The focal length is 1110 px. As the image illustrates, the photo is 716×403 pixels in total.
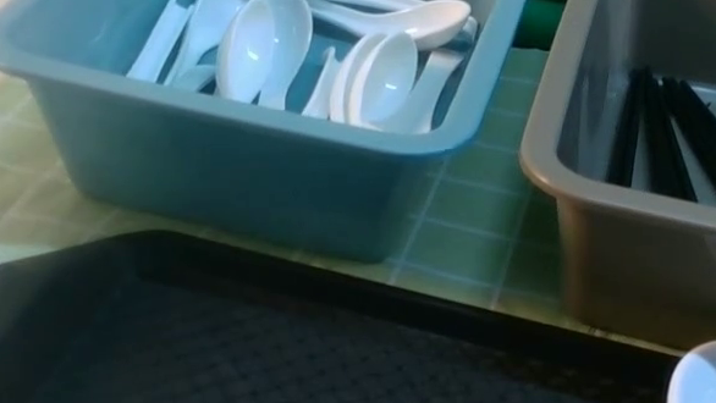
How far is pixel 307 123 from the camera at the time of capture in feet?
1.515

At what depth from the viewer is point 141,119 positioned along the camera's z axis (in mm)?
490

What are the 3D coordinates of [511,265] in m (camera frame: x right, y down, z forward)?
(0.075, 0.031, 0.540)

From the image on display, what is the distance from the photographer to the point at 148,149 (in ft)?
1.665

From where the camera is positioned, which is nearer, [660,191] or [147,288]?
[147,288]

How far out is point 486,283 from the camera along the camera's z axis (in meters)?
0.529

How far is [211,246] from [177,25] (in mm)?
173

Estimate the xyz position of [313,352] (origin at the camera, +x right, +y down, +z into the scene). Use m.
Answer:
(-0.019, 0.066, 0.481)

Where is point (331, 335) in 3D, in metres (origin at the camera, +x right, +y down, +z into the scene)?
(-0.012, 0.060, 0.490)

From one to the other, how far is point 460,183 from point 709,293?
0.170 m

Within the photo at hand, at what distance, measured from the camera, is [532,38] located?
2.354 feet

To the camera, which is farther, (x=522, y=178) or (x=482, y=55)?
(x=522, y=178)

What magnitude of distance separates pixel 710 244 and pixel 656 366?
2.59 inches

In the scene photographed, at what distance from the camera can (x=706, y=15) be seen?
666mm

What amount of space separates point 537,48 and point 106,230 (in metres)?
0.319

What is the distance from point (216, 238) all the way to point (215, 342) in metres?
0.074

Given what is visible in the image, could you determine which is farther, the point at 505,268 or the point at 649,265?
the point at 505,268

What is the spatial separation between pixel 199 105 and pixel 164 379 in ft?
0.382

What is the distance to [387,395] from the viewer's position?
0.462 metres

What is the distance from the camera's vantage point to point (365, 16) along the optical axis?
0.693 metres

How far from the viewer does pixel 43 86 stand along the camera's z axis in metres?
0.494
